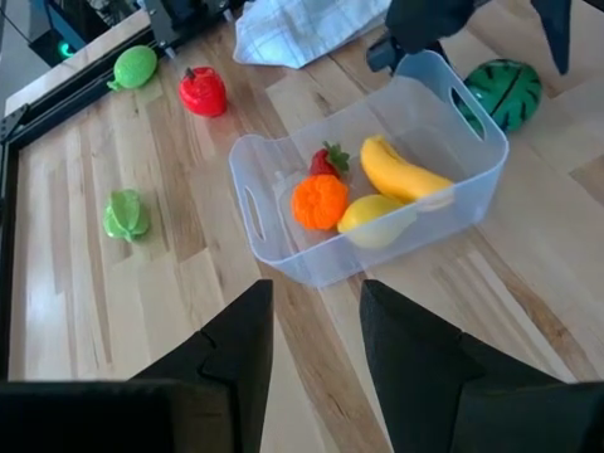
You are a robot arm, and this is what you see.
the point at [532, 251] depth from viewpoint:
314 millimetres.
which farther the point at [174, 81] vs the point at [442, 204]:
The point at [174, 81].
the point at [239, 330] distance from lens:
75 millimetres.
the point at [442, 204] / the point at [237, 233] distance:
213 millimetres.
